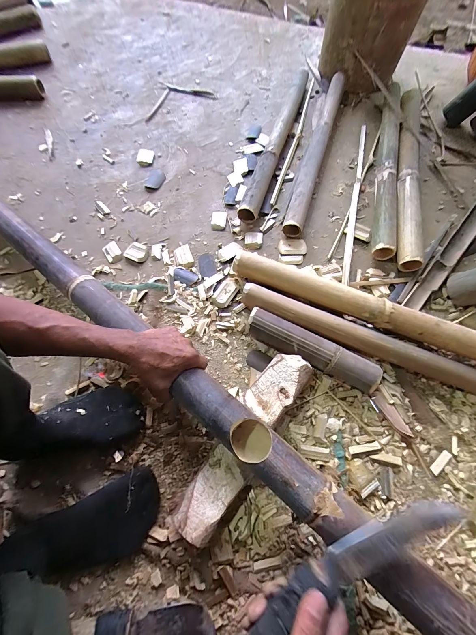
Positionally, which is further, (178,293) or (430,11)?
(430,11)

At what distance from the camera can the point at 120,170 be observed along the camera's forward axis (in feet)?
2.465

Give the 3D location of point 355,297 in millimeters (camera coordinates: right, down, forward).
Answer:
(231, -39, 505)

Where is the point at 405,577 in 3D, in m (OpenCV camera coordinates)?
(0.199, 0.310, 0.306)

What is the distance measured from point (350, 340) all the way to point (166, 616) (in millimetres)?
533

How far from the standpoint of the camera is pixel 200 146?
78.3 centimetres

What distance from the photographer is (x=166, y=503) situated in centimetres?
44.9

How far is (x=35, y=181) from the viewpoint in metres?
0.731

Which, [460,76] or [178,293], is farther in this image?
[460,76]

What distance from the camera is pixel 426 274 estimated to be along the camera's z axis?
0.577 metres

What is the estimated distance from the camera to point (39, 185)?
726 millimetres

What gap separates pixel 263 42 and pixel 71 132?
78.7 centimetres

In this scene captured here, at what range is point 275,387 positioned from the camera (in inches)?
18.18

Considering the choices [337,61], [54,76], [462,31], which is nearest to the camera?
[337,61]

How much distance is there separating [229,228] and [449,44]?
171.7cm

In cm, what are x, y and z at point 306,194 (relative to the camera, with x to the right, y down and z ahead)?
(16.9, -30.2, 63.3)

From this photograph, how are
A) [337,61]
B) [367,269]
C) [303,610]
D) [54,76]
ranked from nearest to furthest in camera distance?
[303,610] → [367,269] → [337,61] → [54,76]

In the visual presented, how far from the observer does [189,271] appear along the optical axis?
61.8cm

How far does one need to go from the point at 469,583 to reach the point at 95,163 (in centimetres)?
121.0

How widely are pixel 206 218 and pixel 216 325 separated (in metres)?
0.303

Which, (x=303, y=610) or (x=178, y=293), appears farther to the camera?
(x=178, y=293)

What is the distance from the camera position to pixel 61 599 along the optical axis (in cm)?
28.2

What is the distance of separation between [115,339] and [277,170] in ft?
2.054
